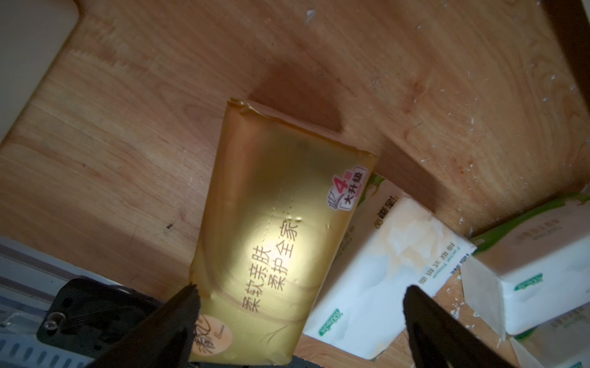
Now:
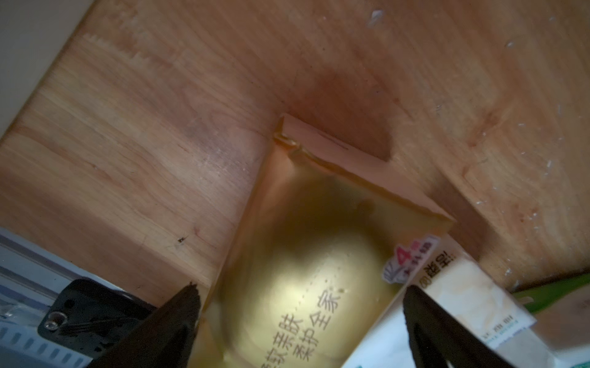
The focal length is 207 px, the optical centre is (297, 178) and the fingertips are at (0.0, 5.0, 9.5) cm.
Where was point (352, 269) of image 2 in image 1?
[302, 200]
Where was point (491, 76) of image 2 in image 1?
[410, 53]
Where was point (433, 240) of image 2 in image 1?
[362, 170]
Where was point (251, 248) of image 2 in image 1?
[221, 195]
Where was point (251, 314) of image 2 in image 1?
[228, 252]
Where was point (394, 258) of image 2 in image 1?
[334, 187]
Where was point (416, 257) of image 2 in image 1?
[351, 186]
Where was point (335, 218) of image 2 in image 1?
[281, 158]
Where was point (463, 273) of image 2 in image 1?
[405, 209]
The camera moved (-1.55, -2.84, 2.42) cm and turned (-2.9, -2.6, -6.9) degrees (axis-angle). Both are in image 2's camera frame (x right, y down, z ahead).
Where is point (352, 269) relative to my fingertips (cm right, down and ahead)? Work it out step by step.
Match in image 1: (302, 200)
Lens distortion: small
Without the rotation = (302, 200) rotated by (2.9, 2.6, 6.9) degrees = (309, 191)
Disparity in y = 191 - 269 = -78 px
Pixels from centre = 191 - 178 = 13 px
Depth = (focal length × move down - pixels from centre × move ahead) / disparity = (207 × (-2.84) - 13 × 2.42) / (-78) = (-587.88 - 31.46) / (-78) = -619.34 / (-78) = 7.9 cm
Right of the camera ≈ 2.1 cm
Down from the camera ≈ 3.3 cm
Offset = (right, down, depth) - fingertips = (2.1, 3.3, 7.9) - (0.0, 5.0, 9.5) = (2.1, -1.7, -1.6) cm
Between the fingers? no
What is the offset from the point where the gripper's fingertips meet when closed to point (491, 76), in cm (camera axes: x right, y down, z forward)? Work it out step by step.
Match in image 1: (410, 53)
Lens distortion: small
Without the rotation = (410, 53) rotated by (2.9, 2.6, 6.9) degrees = (442, 51)
Disparity in x = 442 - 491 = -49 px
Pixels from centre = 442 - 297 = 145 px
Depth = (focal length × move right - pixels from centre × move ahead) / disparity = (207 × (-1.55) - 145 × 2.42) / (-49) = (-320.85 - 350.9) / (-49) = -671.75 / (-49) = 13.7 cm
Right of the camera ≈ 12.9 cm
Down from the camera ≈ -6.3 cm
Offset = (right, down, depth) - fingertips = (12.9, -6.3, 13.7) - (0.0, 5.0, 9.5) = (12.9, -11.3, 4.2) cm
Between the fingers? no
